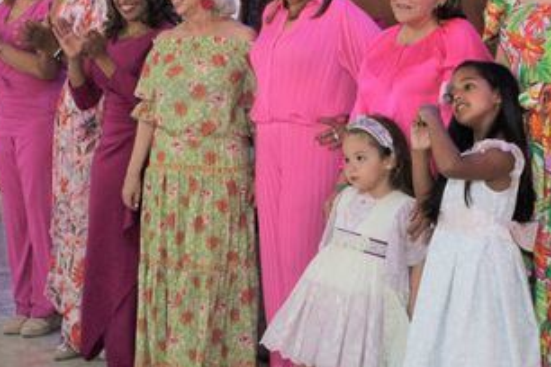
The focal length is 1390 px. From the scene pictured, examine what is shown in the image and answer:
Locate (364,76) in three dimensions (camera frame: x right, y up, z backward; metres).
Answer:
(0.27, 0.32, -4.14)

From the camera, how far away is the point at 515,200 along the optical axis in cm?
364

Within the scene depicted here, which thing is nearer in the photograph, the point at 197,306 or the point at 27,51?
the point at 197,306

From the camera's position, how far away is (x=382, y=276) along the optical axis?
3.99m

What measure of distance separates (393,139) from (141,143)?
1191 millimetres

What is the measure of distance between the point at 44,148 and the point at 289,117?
1.61 metres

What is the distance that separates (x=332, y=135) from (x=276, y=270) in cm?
53

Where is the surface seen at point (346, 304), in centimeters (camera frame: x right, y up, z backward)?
(20, -35, -399)

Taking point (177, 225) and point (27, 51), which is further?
point (27, 51)

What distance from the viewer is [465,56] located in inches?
153

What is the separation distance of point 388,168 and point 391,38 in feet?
1.28

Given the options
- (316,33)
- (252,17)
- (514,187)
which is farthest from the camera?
(252,17)

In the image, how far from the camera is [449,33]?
3933mm

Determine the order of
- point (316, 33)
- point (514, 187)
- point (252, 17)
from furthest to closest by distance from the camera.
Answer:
point (252, 17)
point (316, 33)
point (514, 187)

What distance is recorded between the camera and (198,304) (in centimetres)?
468

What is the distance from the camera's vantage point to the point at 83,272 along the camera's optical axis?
5227mm

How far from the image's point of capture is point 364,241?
13.2 ft

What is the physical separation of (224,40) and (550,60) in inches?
53.8

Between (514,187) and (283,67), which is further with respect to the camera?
(283,67)

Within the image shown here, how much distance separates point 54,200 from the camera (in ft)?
18.1

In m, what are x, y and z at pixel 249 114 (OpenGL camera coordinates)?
(-0.09, 0.23, -4.69)

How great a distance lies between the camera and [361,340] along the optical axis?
3.97m

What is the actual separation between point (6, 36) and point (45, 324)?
47.1 inches
